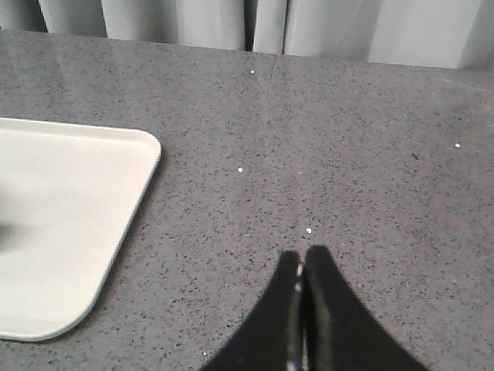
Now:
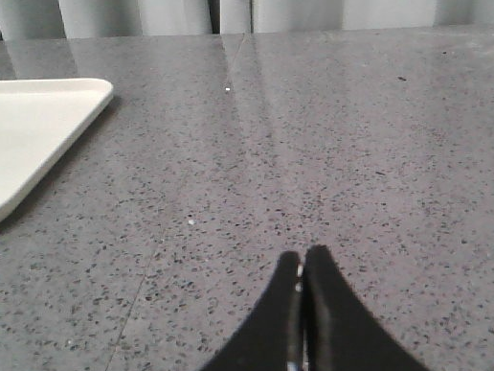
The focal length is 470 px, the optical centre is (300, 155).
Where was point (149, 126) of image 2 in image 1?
[193, 198]
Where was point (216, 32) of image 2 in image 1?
[250, 46]
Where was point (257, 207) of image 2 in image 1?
hidden
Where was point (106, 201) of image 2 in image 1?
[164, 299]
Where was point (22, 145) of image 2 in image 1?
[88, 214]
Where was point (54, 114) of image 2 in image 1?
[110, 171]
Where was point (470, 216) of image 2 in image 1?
[444, 358]
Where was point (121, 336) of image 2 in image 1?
out of view
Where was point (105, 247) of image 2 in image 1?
[167, 356]
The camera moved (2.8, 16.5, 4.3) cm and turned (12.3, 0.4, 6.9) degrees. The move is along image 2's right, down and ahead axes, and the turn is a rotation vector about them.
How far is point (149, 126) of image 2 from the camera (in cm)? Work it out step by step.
Same point in image 1: (193, 198)
Lens distortion: small
Corrected for the turn = (193, 198) rotated by (-12.3, -0.4, -6.9) degrees = (197, 317)
Disparity in y = 317 - 126 = 191 px
Pixels from centre = 317 - 155 = 162 px
Depth = (focal length * move down - pixels from centre * move ahead) / disparity = (470 * 16.5 - 162 * 4.3) / 191 = (7755 - 696.6) / 191 = 7058.4 / 191 = 37.0 cm
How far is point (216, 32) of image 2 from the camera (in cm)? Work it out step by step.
Same point in image 1: (250, 46)
Lens distortion: small
Corrected for the turn = (250, 46) rotated by (-12.3, -0.4, -6.9) degrees = (241, 155)
Disparity in y = 155 - 32 = 123 px
Pixels from centre = 155 - 155 = 0 px
Depth = (focal length * move down - pixels from centre * move ahead) / disparity = (470 * 16.5 - 0 * 4.3) / 123 = (7755 - 0) / 123 = 7755 / 123 = 63.0 cm
